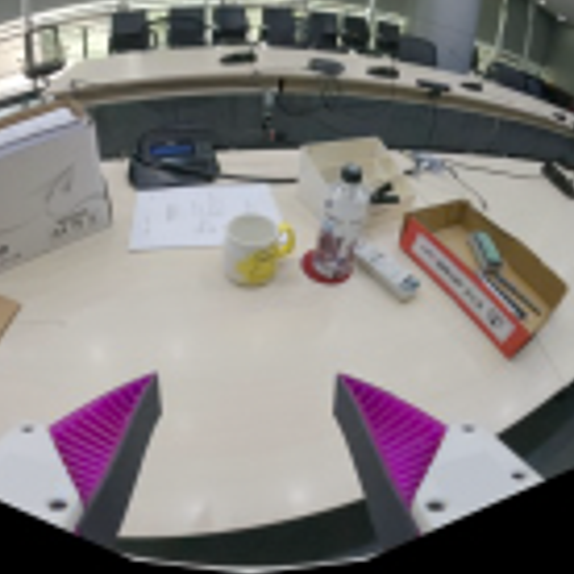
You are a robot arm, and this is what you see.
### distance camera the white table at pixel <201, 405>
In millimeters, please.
It's roughly 428 mm from the lens.

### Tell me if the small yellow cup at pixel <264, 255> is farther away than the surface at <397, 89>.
nope

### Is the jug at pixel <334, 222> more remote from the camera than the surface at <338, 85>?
nope

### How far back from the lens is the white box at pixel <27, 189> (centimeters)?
I'd say 46.0 cm.

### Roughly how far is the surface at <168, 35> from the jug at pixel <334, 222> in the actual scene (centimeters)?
I'd say 450.4 cm.

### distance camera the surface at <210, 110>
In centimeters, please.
195.2 cm.

